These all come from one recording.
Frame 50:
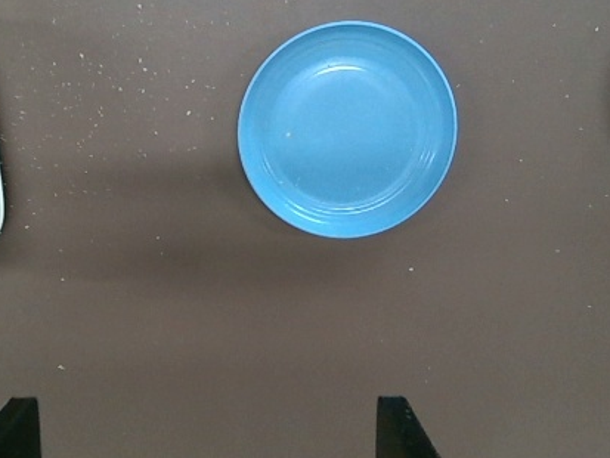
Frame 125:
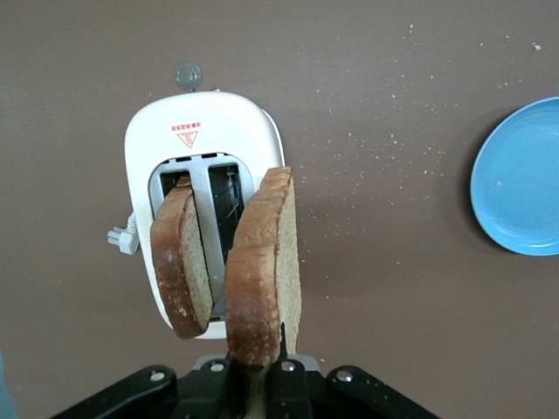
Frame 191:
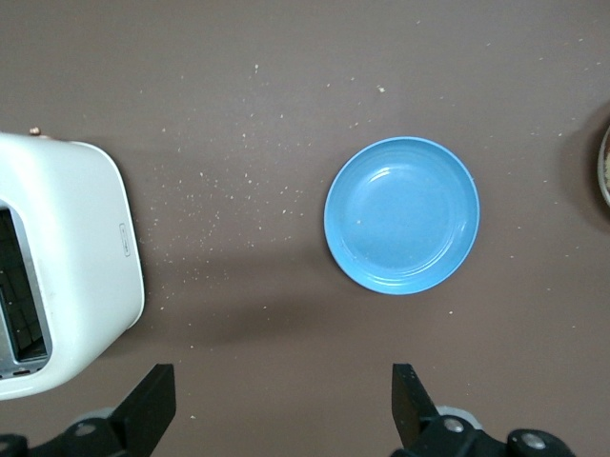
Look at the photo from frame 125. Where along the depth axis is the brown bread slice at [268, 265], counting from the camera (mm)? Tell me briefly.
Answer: Roughly 117 mm from the viewpoint.
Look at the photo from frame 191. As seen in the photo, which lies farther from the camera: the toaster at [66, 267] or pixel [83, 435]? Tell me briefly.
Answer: Probably the toaster at [66, 267].
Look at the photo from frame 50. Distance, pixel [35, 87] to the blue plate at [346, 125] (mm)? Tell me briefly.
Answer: Somewhere around 292 mm.
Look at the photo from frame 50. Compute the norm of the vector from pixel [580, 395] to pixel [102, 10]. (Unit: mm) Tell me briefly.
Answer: Straight line: 630 mm.
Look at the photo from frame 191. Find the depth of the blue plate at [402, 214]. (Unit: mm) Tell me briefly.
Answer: Around 476 mm.
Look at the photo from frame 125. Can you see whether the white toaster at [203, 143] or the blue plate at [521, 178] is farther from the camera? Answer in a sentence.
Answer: The more distant is the blue plate.
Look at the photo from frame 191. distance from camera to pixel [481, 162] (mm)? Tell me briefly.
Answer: 483 mm from the camera.
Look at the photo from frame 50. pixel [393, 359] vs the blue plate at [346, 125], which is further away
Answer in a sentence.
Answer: Pixel [393, 359] sits farther back.
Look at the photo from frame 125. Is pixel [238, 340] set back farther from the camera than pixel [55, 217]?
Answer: Nope
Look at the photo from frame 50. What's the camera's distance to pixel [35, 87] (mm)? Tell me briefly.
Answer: 503 mm from the camera.
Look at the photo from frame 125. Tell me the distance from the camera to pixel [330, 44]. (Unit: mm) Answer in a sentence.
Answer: Pixel [330, 44] sits about 406 mm away.
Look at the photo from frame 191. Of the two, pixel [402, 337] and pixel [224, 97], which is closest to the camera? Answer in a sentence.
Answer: It's pixel [224, 97].
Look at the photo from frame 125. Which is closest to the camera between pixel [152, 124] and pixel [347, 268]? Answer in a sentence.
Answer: Pixel [152, 124] is in front.
